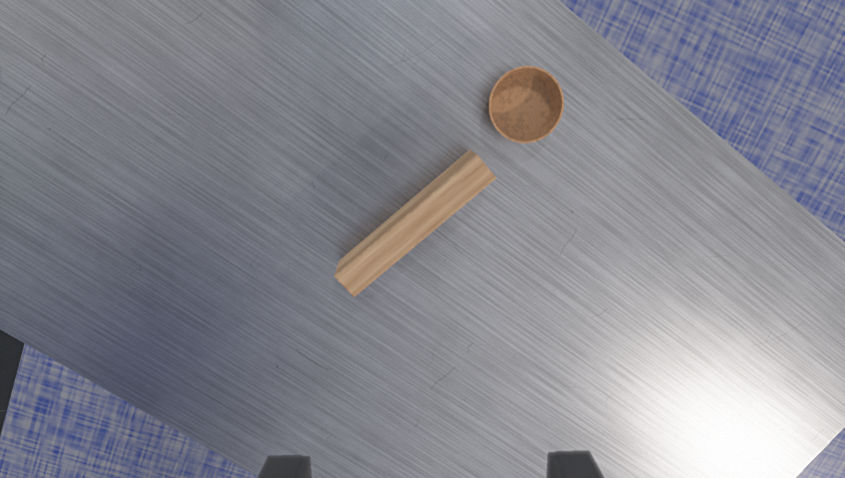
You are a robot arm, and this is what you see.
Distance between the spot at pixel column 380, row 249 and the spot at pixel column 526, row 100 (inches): 4
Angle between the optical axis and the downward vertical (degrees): 15
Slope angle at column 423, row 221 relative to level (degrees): 0
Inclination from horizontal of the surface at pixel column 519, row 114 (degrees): 0
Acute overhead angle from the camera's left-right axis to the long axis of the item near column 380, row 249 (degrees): 40
